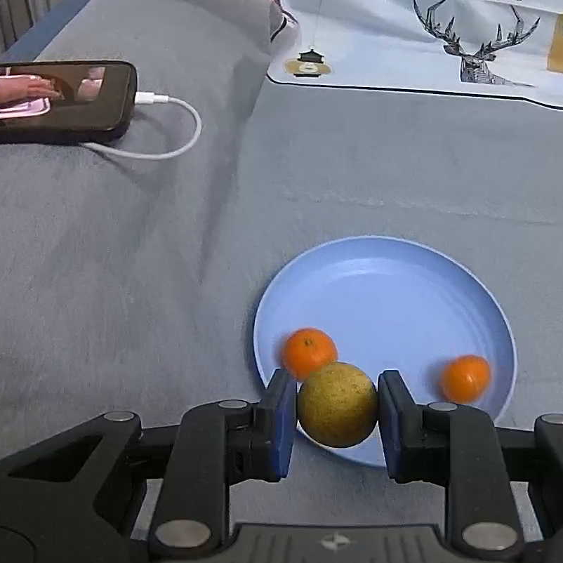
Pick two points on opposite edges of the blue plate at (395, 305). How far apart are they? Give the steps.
True size ≈ 20.0 cm
Edges: (261, 300), (513, 339)
Size in the image = √((513 − 261)² + (339 − 300)²) = 255 px
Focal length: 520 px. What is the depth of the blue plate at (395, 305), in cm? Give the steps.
Distance = focal length × true size ÷ size in the image = 520 × 20.0 ÷ 255 = 40.8 cm
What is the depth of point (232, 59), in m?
0.461
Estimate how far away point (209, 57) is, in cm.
43.0
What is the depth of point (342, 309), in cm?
41.7
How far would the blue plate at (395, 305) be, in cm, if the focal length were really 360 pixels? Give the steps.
Distance = focal length × true size ÷ size in the image = 360 × 20.0 ÷ 255 = 28.2 cm
